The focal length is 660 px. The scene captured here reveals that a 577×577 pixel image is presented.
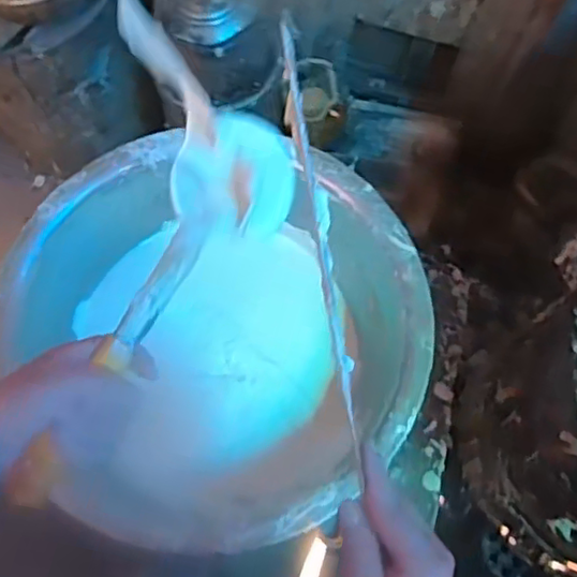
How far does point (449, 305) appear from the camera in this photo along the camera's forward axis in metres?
0.956

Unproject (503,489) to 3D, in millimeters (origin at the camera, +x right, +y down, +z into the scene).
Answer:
(260, 248, 821)

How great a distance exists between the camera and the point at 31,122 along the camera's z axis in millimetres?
1226

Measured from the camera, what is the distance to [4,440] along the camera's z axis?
0.381 metres

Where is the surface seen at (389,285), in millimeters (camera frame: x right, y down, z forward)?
(119, -2, 813)

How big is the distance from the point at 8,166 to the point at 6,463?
1.264 m

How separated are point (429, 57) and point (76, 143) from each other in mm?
755

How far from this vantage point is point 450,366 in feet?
3.012

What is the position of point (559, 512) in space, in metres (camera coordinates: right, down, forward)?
(0.273, 0.230, 0.689)

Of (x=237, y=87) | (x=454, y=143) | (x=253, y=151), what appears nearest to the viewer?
(x=253, y=151)

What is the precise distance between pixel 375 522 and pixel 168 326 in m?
0.555

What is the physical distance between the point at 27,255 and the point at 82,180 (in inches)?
4.65

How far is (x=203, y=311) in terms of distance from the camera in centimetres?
88.9

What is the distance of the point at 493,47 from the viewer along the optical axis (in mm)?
1325

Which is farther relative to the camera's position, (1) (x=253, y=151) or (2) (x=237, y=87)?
(2) (x=237, y=87)

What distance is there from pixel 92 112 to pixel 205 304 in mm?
590

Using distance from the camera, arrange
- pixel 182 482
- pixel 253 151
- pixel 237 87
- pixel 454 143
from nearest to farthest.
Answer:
1. pixel 253 151
2. pixel 182 482
3. pixel 237 87
4. pixel 454 143

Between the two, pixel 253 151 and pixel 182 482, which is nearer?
pixel 253 151

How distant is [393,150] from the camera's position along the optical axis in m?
1.511

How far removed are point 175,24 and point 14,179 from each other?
63.4 centimetres

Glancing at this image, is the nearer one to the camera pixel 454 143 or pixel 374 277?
pixel 374 277

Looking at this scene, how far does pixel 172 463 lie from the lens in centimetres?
86.5

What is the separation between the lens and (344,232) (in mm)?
901
